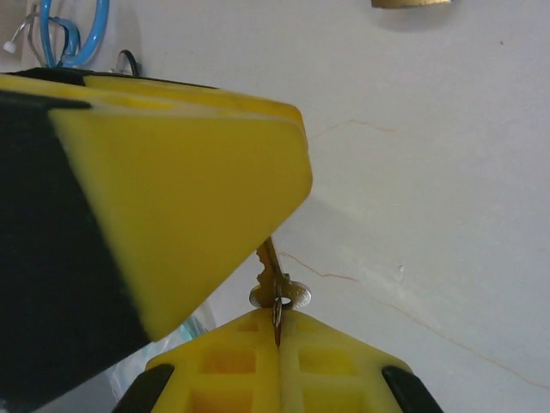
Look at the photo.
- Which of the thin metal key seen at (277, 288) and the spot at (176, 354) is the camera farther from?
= thin metal key seen at (277, 288)
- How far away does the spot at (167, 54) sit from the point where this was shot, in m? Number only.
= 0.236
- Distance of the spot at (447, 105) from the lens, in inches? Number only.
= 4.6
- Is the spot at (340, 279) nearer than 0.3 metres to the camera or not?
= Yep.
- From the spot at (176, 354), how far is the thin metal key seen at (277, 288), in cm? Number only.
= 3.2
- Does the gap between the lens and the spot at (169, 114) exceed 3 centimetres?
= Yep.
